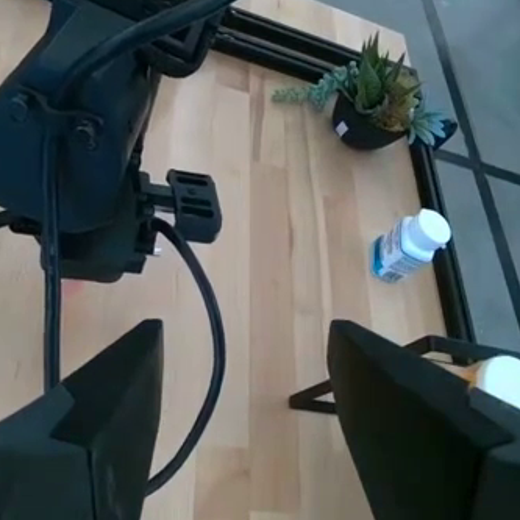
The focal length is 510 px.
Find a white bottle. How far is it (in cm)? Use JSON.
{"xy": [405, 247], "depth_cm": 52.4}
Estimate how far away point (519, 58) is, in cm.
295.1
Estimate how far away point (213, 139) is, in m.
0.58
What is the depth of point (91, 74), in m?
0.18
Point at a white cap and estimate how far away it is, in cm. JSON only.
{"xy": [509, 380], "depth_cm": 27.4}
